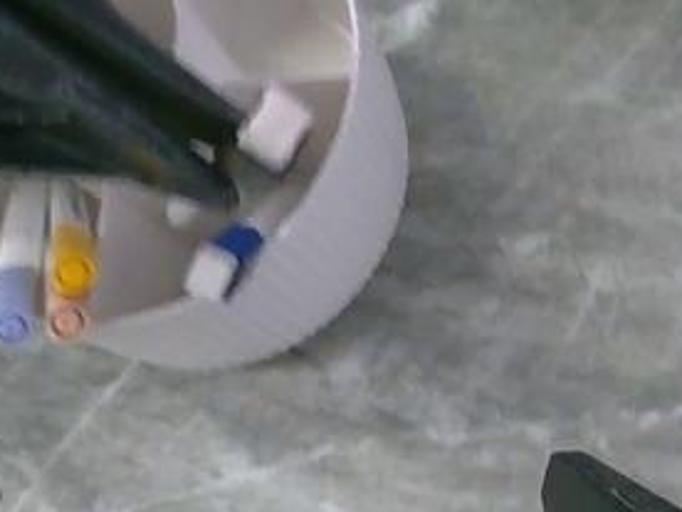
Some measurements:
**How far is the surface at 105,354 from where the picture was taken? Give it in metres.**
roughly 0.380 metres

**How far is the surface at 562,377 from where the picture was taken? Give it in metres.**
roughly 0.328 metres

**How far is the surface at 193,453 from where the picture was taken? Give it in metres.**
roughly 0.357 metres

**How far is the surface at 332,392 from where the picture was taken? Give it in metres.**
roughly 0.349 metres

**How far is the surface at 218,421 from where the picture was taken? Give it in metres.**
roughly 0.358 metres

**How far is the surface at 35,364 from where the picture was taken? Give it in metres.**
roughly 0.388 metres

